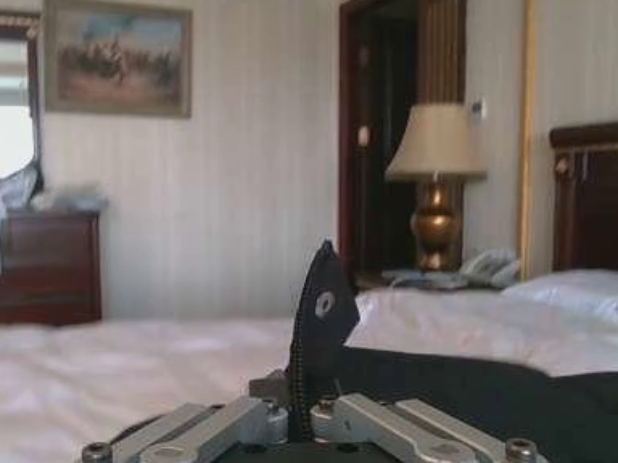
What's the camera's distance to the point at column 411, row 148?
The depth is 2796 millimeters.

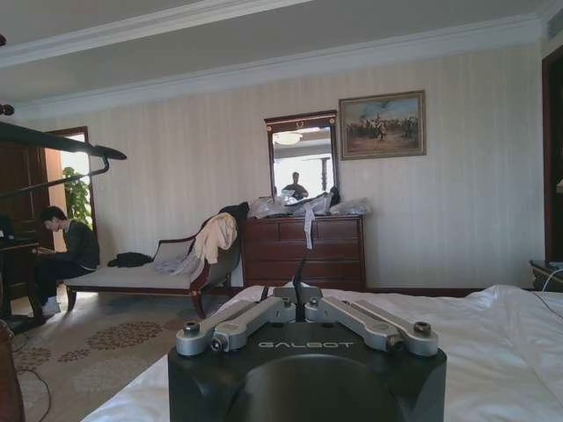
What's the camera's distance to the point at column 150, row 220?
The depth is 4202 millimeters.

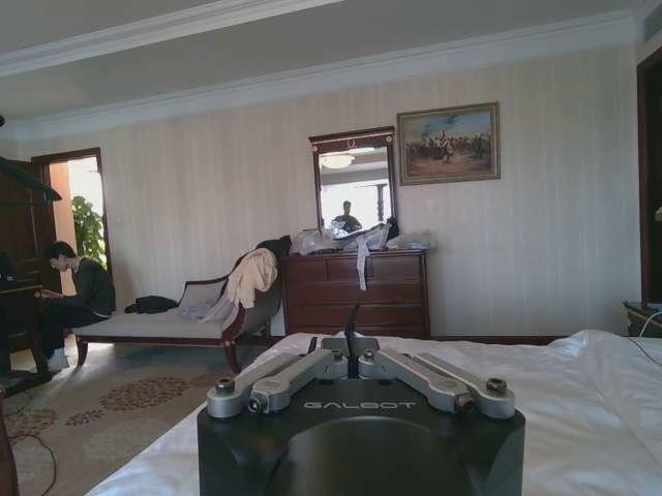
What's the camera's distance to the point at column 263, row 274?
The depth is 3075 millimeters.

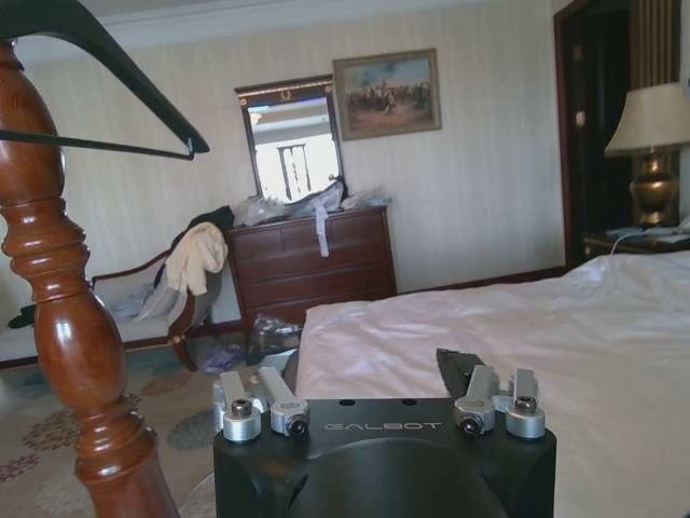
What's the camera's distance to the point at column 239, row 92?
The depth is 3227 millimeters.

